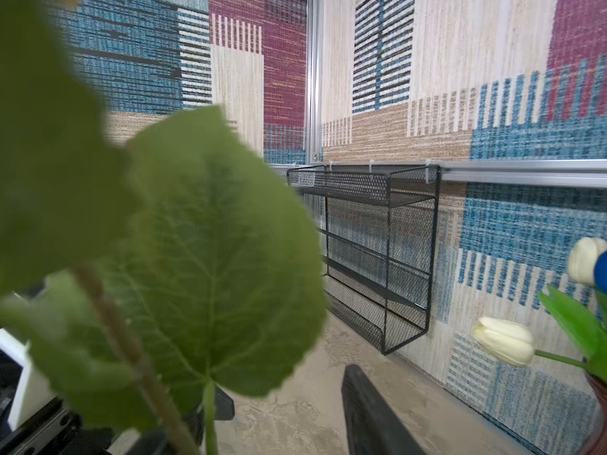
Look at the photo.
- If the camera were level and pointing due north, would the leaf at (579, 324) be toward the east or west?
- east
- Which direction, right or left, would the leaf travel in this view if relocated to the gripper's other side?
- left
